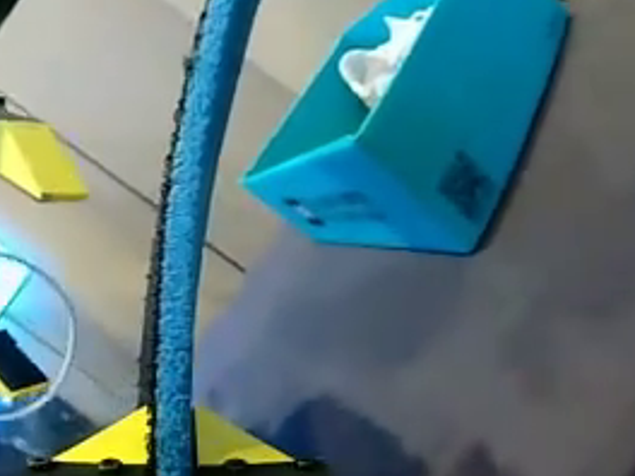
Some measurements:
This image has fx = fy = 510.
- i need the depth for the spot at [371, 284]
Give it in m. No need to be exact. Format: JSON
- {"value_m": 0.5}
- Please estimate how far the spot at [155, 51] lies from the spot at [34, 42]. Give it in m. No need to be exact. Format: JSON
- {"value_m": 0.5}
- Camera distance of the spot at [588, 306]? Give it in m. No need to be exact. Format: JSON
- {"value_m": 0.3}
